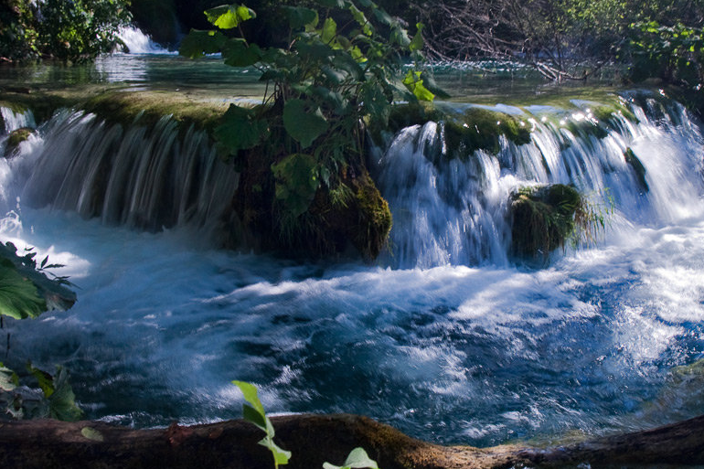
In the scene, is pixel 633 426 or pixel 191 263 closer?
pixel 633 426

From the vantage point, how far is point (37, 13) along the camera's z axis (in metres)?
13.5

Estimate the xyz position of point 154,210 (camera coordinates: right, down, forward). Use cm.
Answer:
(-212, -27, 808)

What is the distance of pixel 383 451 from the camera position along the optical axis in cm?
337

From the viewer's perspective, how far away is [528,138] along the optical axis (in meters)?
8.53

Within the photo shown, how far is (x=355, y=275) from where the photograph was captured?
7109mm

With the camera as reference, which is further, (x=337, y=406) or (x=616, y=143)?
(x=616, y=143)

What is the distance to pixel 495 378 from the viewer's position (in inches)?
200

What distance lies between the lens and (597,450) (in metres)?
3.59

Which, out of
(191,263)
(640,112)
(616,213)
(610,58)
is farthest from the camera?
(610,58)

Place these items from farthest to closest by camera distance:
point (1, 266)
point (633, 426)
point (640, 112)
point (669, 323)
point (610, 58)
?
point (610, 58) > point (640, 112) > point (669, 323) > point (633, 426) > point (1, 266)

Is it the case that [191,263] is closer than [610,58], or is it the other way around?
[191,263]

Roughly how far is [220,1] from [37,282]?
21457 mm

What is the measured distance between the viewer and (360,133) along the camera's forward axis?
769 cm

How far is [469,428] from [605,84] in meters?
9.71

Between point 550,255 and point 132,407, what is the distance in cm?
458

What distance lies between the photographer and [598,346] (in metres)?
5.56

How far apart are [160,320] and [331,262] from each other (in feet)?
6.14

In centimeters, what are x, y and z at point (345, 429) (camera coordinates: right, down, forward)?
(-2, 86, 331)

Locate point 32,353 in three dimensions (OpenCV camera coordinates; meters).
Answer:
(-2.24, 0.83, 5.44)

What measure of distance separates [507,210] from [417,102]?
172cm

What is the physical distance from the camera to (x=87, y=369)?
524 centimetres

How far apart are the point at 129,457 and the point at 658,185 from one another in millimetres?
8234
